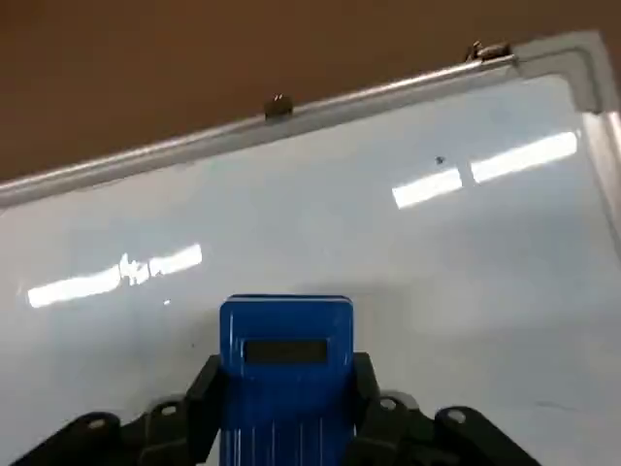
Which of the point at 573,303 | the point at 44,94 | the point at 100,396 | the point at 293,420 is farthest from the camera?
the point at 44,94

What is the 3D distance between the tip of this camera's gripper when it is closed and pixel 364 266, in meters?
0.073

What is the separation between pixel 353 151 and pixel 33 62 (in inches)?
8.40

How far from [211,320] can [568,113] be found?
0.226 m

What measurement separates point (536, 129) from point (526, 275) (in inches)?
3.10

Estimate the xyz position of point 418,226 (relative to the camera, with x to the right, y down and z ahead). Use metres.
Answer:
(0.058, -0.004, 0.205)

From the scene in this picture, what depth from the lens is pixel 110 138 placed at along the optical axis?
0.758ft

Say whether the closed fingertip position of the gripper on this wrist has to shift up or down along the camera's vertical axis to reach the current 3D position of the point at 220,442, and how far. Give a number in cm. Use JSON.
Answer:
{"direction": "down", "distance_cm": 2.0}

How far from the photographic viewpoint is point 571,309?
19.5 centimetres

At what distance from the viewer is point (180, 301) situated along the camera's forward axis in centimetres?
21.4

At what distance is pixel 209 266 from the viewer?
0.214 m

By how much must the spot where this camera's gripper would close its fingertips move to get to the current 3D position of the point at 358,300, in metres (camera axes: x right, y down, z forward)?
(0.034, -0.019, 0.050)

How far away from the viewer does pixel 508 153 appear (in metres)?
0.202

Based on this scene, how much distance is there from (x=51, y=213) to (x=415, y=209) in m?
0.214

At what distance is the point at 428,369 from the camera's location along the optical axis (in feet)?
0.658

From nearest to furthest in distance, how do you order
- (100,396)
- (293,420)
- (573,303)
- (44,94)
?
(293,420)
(573,303)
(100,396)
(44,94)

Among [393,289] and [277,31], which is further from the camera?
[277,31]

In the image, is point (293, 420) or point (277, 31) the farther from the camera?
point (277, 31)

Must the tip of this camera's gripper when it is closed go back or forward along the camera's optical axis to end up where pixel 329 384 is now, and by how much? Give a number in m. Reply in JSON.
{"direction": "back", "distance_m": 0.021}

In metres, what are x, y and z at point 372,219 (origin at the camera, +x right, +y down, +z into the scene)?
(0.033, -0.008, 0.207)

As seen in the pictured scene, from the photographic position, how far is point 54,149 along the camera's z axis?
9.20 inches

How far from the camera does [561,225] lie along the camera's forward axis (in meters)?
0.198

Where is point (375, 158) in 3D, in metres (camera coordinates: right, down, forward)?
(0.036, -0.042, 0.208)

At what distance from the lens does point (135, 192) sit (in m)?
0.220

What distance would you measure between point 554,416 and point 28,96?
35.9 cm

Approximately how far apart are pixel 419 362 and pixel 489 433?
112mm
